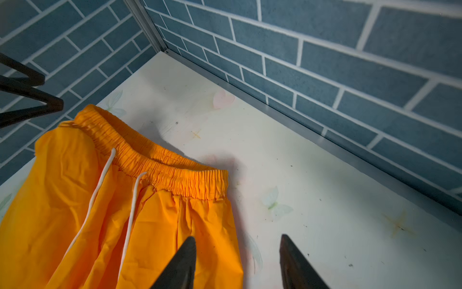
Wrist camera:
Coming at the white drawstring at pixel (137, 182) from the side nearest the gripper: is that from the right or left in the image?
right
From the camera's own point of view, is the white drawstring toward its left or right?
left
